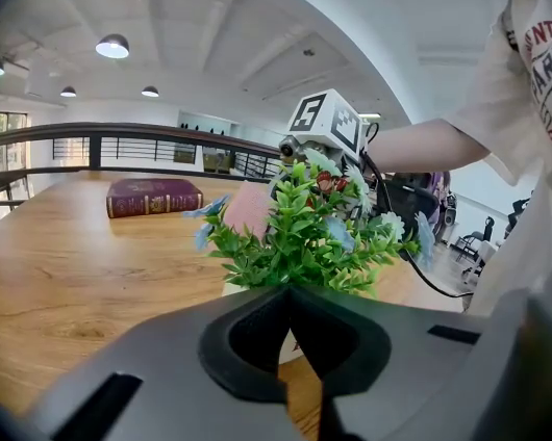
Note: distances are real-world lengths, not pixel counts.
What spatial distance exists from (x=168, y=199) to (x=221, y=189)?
304 millimetres

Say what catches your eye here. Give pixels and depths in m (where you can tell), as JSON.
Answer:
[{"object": "white pot", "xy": [290, 347]}, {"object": "green leaves", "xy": [307, 237]}, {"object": "dark red hardcover book", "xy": [154, 198], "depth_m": 0.298}]

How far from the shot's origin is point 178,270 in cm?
19.9

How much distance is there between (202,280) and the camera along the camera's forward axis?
19.8 centimetres

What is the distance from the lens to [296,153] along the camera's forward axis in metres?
0.187

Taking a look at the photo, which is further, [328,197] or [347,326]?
[328,197]

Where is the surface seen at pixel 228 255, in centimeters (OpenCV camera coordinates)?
(-3.7, 2.8, 12.1)

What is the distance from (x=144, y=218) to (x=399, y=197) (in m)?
1.478

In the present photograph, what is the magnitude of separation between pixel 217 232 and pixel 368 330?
113 mm

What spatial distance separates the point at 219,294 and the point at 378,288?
27.1 cm

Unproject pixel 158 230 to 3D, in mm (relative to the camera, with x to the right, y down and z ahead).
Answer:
(-222, 22, 265)

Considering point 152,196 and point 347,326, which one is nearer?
point 347,326

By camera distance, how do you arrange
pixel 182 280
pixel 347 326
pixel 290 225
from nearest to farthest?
pixel 347 326 → pixel 290 225 → pixel 182 280

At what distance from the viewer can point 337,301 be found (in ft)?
0.249

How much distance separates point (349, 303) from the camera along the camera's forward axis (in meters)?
0.072

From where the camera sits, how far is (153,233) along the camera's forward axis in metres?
0.252

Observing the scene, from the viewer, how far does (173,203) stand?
32.9 cm

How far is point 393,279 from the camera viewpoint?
28.3 cm
